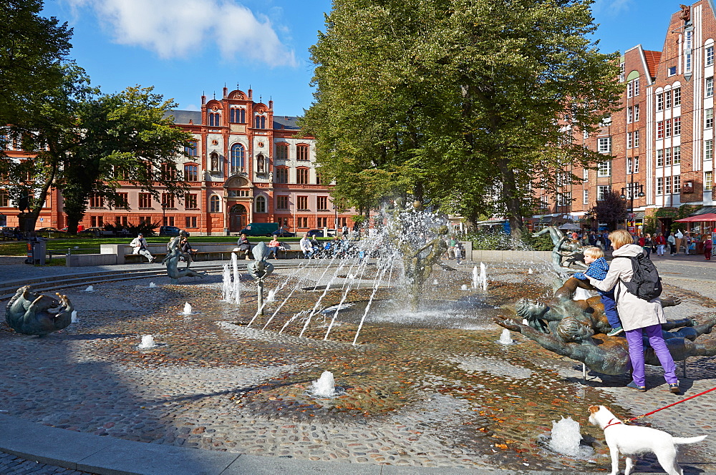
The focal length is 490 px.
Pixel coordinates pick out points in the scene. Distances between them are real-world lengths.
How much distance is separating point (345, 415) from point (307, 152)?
64.1 meters

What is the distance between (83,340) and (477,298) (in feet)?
31.7

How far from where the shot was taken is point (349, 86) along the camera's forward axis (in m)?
25.8

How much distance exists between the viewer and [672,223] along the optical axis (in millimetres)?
41656

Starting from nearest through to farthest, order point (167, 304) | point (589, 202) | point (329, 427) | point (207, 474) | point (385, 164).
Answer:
point (207, 474)
point (329, 427)
point (167, 304)
point (385, 164)
point (589, 202)

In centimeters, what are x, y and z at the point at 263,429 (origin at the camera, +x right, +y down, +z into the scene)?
(-88, 179, 461)

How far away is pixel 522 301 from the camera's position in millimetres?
5852

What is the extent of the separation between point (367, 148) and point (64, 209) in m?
29.5

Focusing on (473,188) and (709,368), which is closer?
(709,368)

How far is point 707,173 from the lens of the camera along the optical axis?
1676 inches

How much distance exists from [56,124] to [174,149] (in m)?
8.36

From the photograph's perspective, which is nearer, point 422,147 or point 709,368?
point 709,368

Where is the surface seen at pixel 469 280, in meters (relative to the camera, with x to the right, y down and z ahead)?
(4.22, 1.64, 18.70)

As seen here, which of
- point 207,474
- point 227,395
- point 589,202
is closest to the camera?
point 207,474

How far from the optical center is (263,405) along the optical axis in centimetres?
526

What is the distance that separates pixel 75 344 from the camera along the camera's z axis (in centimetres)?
817

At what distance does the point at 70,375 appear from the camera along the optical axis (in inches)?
249

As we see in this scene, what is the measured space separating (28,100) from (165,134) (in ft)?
36.4

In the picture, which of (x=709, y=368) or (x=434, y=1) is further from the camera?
(x=434, y=1)

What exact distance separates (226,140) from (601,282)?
61.8 metres

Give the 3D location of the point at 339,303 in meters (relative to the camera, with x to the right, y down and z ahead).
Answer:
(-0.49, 1.72, 12.84)

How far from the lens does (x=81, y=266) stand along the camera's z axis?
840 inches

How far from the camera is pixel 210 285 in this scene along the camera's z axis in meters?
17.1
